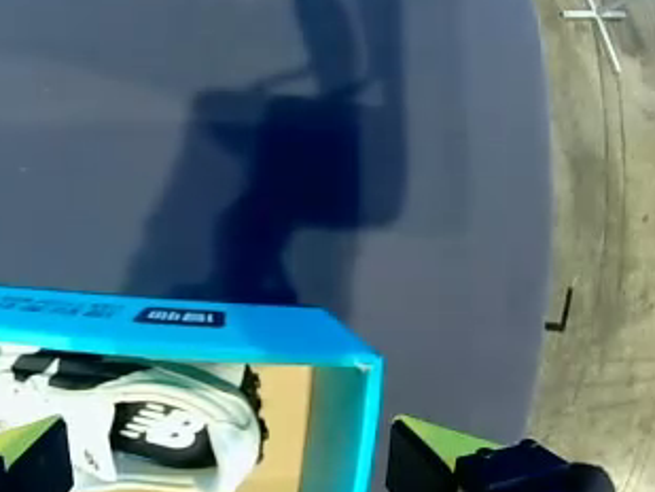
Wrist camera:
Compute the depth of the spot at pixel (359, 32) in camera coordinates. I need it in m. 0.369 meters.
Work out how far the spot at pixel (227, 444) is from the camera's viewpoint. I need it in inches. 9.7 inches.
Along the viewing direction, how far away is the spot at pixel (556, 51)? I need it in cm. 135.0 centimeters.
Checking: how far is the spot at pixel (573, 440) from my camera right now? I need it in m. 1.413 meters.
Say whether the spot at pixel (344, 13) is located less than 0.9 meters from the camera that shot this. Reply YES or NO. YES.
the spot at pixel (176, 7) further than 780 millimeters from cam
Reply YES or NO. NO.
